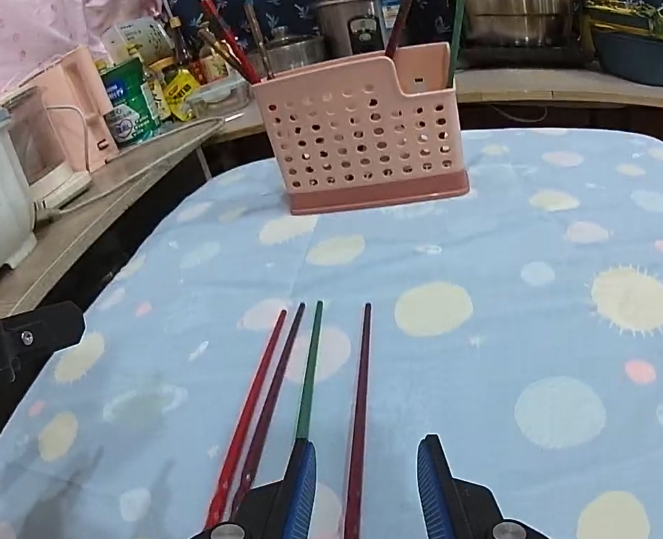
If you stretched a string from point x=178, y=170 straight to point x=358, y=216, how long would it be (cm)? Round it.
42 cm
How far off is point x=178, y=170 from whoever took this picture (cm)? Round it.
71 cm
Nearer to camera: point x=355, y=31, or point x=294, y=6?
Point x=355, y=31
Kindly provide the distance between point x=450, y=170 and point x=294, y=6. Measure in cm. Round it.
103 cm
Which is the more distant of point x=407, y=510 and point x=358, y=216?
Point x=358, y=216
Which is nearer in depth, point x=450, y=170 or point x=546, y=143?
Point x=450, y=170
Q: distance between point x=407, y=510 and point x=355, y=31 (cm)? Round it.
95 cm
